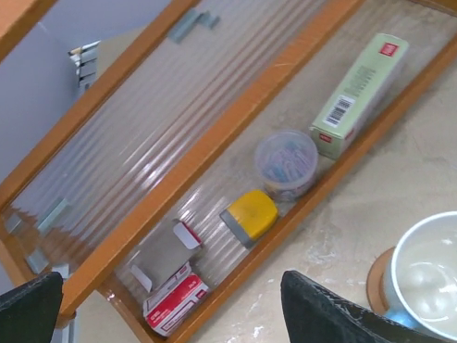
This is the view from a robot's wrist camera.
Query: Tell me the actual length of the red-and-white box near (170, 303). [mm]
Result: 68 mm
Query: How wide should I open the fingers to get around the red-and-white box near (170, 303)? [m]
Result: 0.040 m
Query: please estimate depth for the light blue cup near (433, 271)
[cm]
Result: 30.9 cm
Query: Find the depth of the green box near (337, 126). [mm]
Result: 336 mm
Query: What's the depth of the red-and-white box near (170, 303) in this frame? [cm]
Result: 35.7 cm
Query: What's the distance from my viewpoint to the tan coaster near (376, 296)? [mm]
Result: 326 mm
